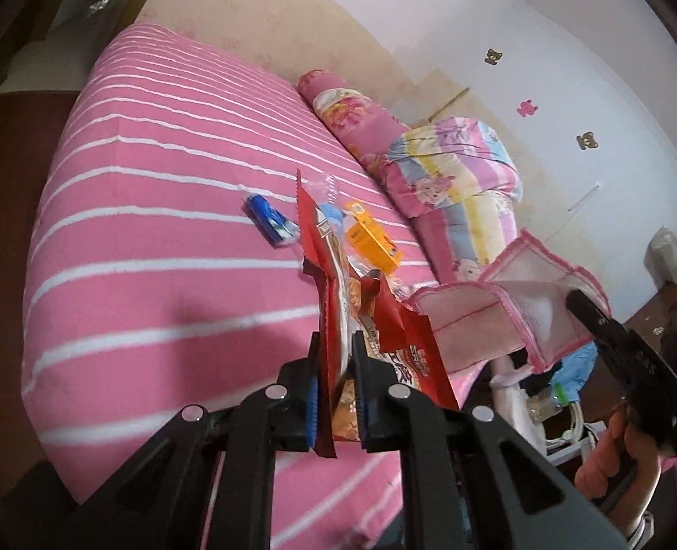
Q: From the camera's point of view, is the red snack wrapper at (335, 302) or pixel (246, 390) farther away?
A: pixel (246, 390)
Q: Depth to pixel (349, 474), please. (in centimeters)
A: roughly 22.5 cm
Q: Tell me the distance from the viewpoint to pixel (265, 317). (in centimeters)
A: roughly 27.2 cm
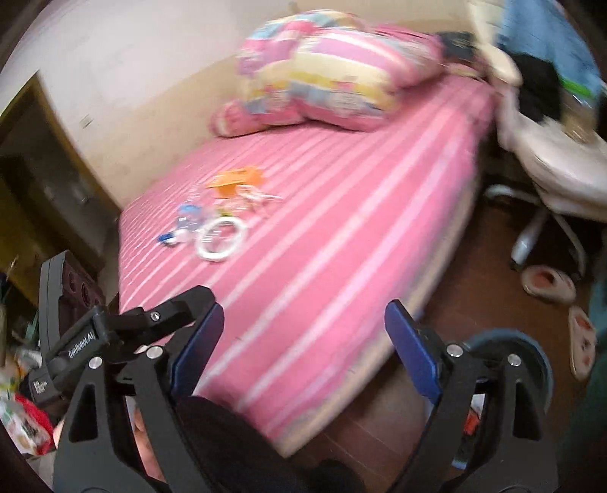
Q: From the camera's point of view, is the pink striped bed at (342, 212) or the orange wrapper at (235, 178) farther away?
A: the orange wrapper
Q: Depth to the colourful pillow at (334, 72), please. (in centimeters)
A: roughly 50.0 cm
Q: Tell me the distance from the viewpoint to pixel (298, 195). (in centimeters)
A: roughly 47.0 cm
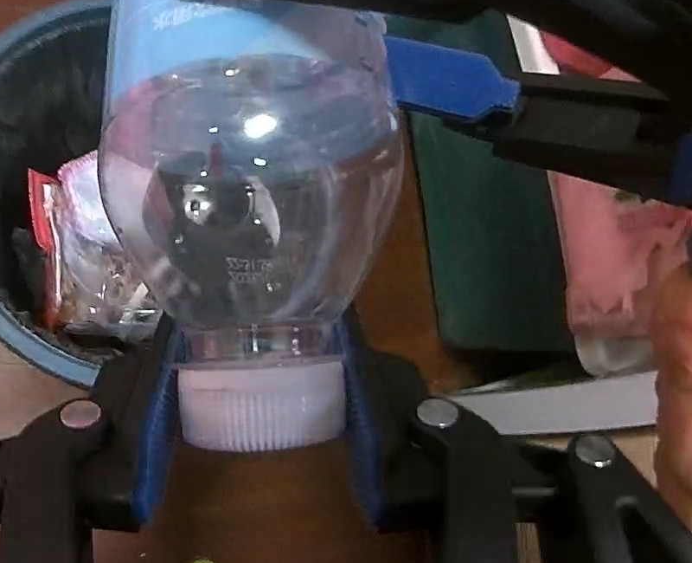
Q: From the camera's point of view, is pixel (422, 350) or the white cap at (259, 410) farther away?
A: pixel (422, 350)
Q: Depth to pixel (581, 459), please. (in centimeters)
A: roughly 7.3 cm
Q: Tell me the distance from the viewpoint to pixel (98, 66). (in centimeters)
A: roughly 34.6 cm
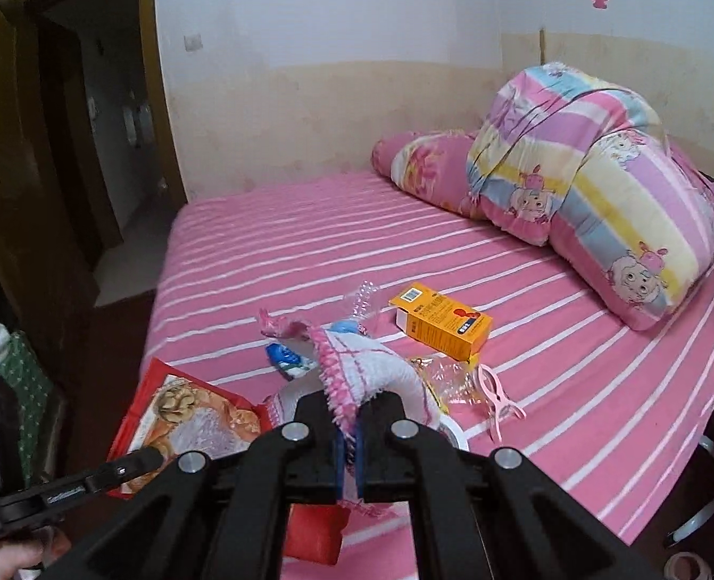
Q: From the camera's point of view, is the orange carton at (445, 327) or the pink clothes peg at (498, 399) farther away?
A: the orange carton
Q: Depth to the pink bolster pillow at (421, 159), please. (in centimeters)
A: roughly 97.8 cm
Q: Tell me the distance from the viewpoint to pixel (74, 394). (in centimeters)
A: roughly 96.3 cm
